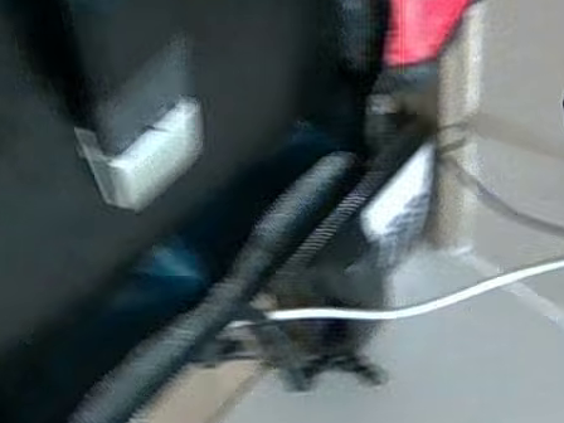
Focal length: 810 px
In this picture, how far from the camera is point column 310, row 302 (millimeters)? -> Estimated at 676 millimeters.
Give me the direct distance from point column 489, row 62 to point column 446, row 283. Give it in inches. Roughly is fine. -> It's about 12 inches.
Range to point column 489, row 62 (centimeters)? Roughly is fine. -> The depth is 56 centimeters.
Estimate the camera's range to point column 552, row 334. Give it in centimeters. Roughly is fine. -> It's 77 centimeters away.
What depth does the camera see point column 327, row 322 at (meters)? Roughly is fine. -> The camera is 0.75 meters from point column 327, row 322.
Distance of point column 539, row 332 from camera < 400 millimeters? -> no
